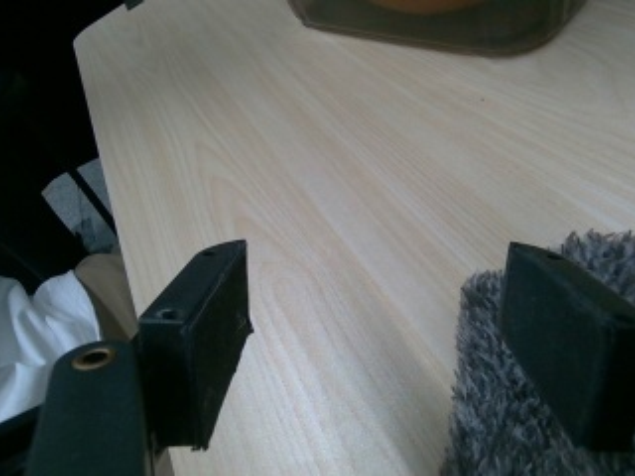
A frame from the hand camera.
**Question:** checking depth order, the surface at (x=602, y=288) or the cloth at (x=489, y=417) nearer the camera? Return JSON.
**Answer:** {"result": "surface at (x=602, y=288)"}

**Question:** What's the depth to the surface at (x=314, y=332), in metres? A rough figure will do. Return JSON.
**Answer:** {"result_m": 0.18}

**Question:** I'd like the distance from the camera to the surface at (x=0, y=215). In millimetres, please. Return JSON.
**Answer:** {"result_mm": 467}

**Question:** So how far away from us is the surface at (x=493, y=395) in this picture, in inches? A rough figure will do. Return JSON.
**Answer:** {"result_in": 5}

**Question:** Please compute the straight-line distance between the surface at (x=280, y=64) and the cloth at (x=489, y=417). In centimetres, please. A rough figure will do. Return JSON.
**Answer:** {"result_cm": 27}

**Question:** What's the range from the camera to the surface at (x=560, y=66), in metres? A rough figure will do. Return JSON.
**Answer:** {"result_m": 0.21}

